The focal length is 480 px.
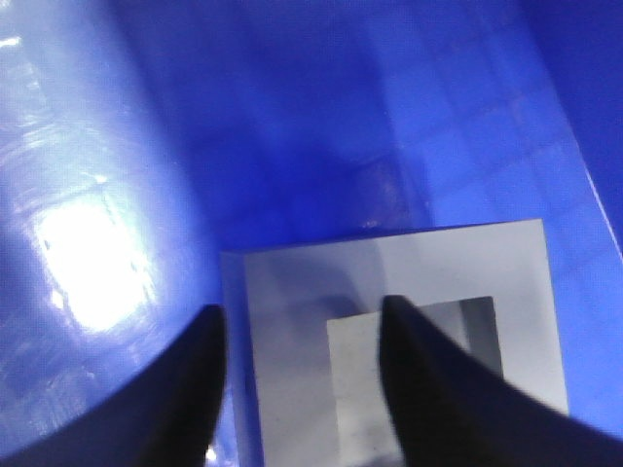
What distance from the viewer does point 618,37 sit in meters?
0.204

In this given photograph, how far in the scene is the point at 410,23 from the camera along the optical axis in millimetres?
231

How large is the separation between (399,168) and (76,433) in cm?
18.2

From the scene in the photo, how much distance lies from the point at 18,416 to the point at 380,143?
184 millimetres

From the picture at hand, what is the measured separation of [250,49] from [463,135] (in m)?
0.109

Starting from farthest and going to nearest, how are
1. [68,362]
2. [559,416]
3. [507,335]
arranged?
[68,362] → [507,335] → [559,416]

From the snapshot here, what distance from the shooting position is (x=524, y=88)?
24.0 centimetres

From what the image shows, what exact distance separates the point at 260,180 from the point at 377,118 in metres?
0.064

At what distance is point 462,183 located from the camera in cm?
23.0

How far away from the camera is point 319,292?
127 mm

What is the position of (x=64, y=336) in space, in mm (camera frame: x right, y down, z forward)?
(-91, 47, 185)

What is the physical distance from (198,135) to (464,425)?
0.534ft

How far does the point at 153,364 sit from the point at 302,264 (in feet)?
0.166

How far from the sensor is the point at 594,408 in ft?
0.770

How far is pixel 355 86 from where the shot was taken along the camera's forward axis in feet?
0.730

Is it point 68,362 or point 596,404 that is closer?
point 68,362

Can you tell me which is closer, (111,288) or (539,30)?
(111,288)

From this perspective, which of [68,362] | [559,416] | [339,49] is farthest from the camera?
[339,49]

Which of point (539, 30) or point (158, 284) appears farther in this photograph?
point (539, 30)

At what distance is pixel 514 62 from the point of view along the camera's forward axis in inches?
9.45

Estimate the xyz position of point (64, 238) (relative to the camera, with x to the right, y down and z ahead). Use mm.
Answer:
(-93, 10, 188)

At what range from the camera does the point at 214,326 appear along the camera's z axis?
104mm

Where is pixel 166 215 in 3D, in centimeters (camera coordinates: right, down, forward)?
(-5.6, 0.1, 19.8)
